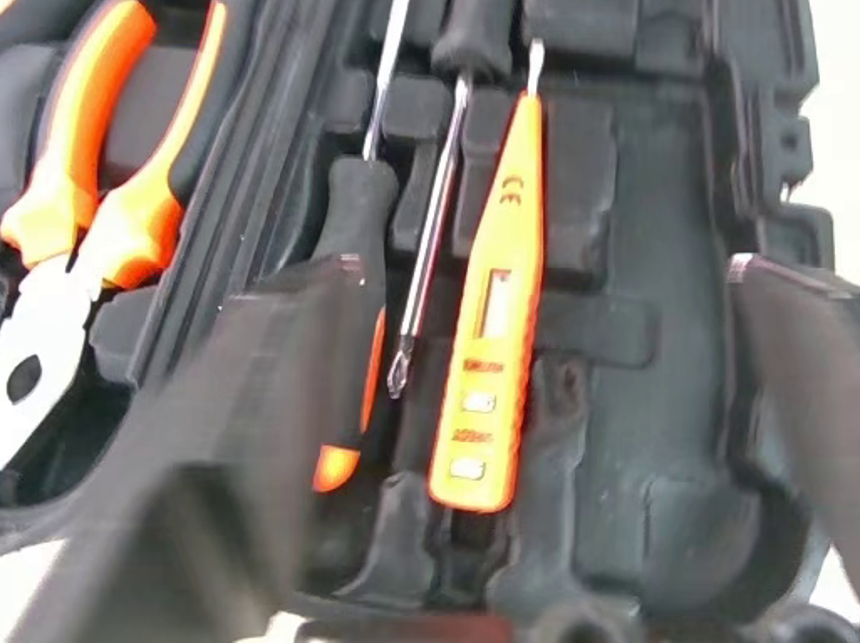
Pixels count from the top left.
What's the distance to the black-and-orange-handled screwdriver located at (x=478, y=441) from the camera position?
0.143 metres.
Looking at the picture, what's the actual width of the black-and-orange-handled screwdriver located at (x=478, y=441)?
0.017 metres.
